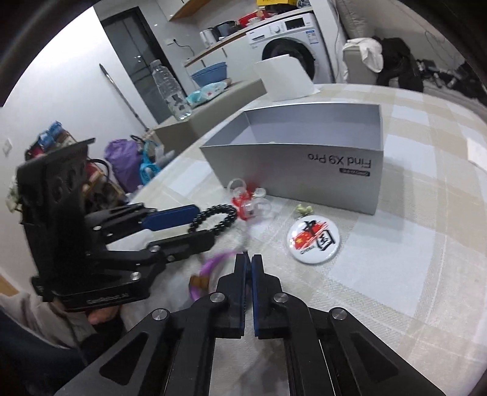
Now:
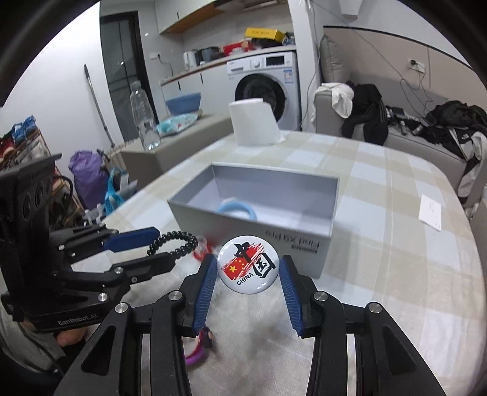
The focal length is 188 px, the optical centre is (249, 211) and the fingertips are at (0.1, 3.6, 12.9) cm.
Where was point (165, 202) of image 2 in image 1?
[202, 159]
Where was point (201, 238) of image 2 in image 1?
[240, 182]
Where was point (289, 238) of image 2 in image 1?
[336, 159]
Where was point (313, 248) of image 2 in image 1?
[365, 170]
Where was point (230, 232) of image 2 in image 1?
[270, 166]
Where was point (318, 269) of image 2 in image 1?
[373, 201]
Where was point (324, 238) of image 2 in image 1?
[375, 153]
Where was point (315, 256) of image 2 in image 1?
[368, 181]
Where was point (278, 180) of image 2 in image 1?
[315, 115]
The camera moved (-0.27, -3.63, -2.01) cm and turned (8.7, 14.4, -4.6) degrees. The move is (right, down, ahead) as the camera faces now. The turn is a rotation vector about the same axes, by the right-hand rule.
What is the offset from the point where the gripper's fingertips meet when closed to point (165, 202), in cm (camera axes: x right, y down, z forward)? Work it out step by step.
Match in image 1: (202, 159)
Lens distortion: too large to triangulate
Depth by eye ≈ 32.3 cm
Right of the camera ≈ -15.4 cm
Down from the camera ≈ -1.6 cm
Offset = (right, down, depth) − fingertips = (-15.4, -1.6, 32.3) − (0.1, 3.6, 12.9) = (-15.5, -5.2, 19.4) cm
Between the fingers? no
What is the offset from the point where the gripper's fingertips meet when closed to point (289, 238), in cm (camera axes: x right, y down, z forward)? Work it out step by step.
Match in image 1: (336, 159)
Lens distortion: too large to triangulate
Depth by eye ≈ 15.4 cm
Right of the camera ≈ 3.4 cm
Down from the camera ≈ 2.3 cm
Offset = (right, down, depth) − fingertips = (3.4, 2.3, 15.4) − (0.1, 3.6, 12.9) = (3.3, -1.3, 2.5) cm
Between the fingers? no
